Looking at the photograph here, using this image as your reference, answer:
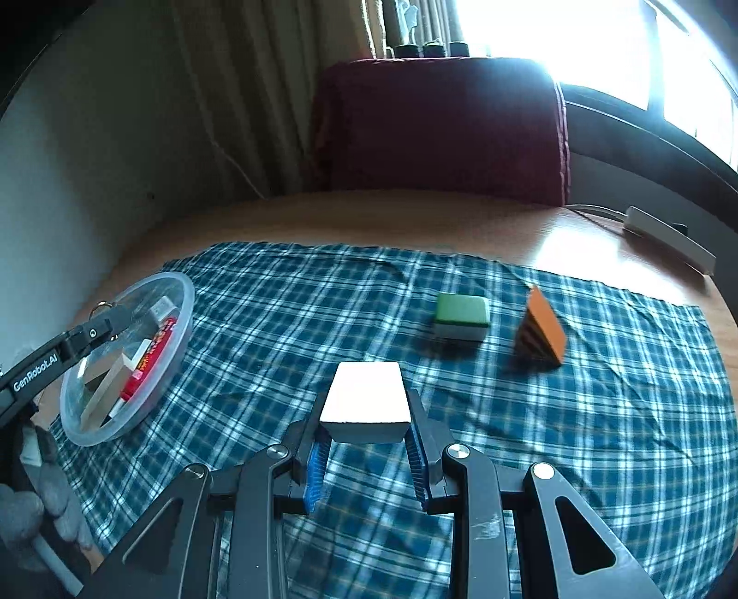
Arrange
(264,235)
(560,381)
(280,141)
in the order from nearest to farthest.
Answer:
(560,381)
(264,235)
(280,141)

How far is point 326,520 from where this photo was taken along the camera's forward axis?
0.417 feet

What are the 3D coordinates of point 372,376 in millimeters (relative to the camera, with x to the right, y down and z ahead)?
(1, 23, 118)

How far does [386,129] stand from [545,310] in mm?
402

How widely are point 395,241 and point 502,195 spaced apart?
0.222 m

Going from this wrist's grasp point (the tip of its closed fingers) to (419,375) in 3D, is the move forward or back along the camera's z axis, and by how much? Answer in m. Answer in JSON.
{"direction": "forward", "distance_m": 0.054}

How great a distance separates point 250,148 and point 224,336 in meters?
0.603

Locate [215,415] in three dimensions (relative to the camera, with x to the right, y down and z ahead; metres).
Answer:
(-0.116, 0.069, 0.181)

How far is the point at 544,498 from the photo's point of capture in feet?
0.173

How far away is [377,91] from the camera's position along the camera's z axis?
1.186 feet

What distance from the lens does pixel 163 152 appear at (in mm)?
483

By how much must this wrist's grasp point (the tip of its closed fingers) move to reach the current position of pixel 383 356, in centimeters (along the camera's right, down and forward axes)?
(0.8, -1.3, 6.8)

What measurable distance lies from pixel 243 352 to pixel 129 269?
1.431 feet

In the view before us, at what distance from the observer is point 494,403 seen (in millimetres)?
162

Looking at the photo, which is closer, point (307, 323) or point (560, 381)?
point (560, 381)

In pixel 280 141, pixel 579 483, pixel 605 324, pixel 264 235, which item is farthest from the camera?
pixel 280 141

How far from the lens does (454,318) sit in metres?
0.191

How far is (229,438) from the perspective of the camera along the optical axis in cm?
16.7

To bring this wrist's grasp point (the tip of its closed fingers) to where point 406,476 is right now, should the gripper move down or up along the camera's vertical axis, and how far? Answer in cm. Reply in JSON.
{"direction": "down", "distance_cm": 4.9}

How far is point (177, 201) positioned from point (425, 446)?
0.814 meters

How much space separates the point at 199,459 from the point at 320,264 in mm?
215

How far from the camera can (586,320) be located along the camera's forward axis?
7.64 inches

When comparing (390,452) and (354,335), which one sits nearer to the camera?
(390,452)

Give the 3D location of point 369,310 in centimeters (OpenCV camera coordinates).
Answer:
(-0.1, -1.0, 23.0)

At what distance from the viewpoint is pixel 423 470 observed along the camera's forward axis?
73 mm

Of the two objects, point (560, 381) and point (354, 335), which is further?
point (354, 335)

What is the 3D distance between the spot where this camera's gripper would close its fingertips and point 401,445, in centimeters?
4.6
